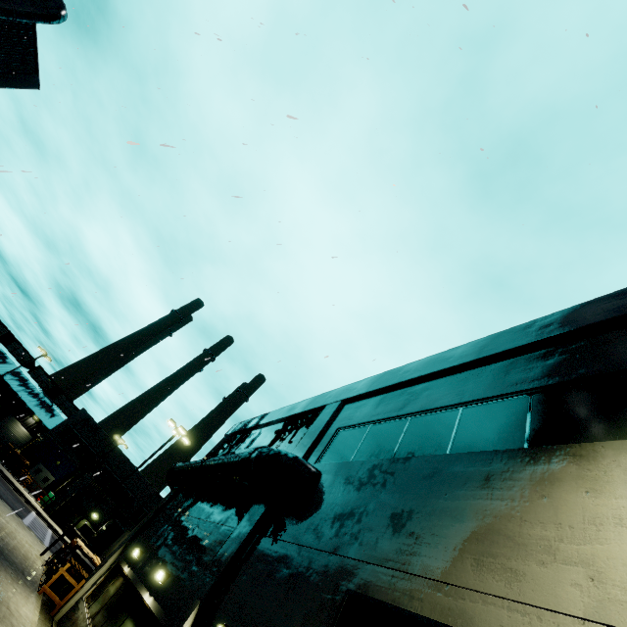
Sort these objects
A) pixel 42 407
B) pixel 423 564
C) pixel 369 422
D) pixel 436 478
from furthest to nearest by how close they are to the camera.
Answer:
pixel 42 407 → pixel 369 422 → pixel 436 478 → pixel 423 564

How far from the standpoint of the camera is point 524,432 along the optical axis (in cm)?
557

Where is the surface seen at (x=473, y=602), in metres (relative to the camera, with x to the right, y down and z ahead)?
(1.96, 3.53, 3.83)

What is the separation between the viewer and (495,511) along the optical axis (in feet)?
15.1

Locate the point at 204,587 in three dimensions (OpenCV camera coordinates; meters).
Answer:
(-2.62, 6.56, 7.51)

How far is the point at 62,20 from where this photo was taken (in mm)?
17656

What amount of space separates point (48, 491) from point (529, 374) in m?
58.5

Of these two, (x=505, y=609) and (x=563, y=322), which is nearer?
(x=505, y=609)

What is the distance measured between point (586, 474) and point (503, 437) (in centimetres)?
162

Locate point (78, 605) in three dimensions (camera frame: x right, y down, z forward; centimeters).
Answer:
(-948, 1182, 1267)

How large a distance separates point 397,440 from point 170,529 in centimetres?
1111

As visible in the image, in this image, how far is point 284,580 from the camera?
6.25m

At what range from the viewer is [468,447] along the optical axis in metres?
6.15

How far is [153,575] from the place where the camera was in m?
10.4

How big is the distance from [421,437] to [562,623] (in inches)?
166

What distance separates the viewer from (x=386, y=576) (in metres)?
4.87

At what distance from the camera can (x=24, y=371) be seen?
52.0 meters

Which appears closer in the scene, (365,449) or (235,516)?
(365,449)

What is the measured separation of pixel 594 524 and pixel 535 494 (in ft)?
2.49

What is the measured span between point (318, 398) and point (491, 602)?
1017 cm

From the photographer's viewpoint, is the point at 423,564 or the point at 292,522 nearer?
the point at 423,564

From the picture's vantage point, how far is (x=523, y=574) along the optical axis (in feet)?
12.2

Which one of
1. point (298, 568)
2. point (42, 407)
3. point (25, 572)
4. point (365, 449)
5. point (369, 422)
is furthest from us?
point (42, 407)
